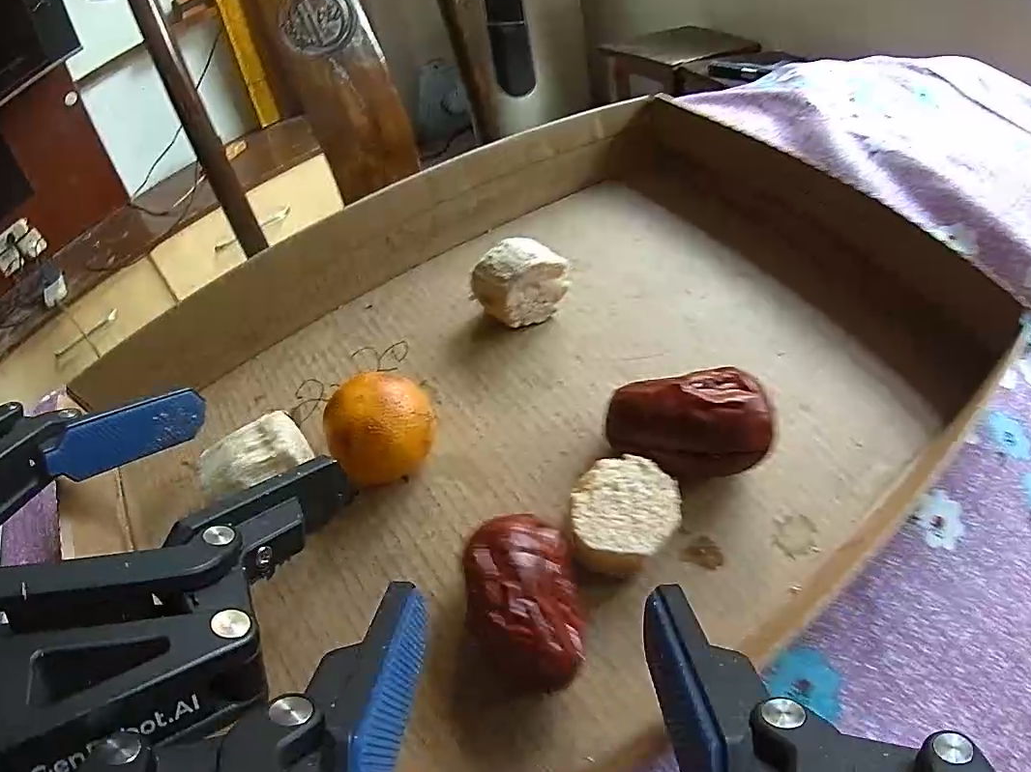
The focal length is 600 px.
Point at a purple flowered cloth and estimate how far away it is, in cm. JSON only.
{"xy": [1015, 620], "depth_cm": 13.0}
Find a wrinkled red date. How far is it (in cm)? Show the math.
Position in the image: (520, 589)
Edge pixels: (519, 514), (528, 687)
Size in pixels = sqrt((528 - 519)**2 + (687 - 514)**2) = 173 px
True size ~ 4.2 cm
Depth = focal length * true size / size in pixels = 600 * 4.2 / 173 = 14.6 cm
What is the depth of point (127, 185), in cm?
148.7
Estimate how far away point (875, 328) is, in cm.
19.9
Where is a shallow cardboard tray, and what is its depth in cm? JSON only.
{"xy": [709, 249], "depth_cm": 23.3}
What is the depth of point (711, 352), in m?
0.20
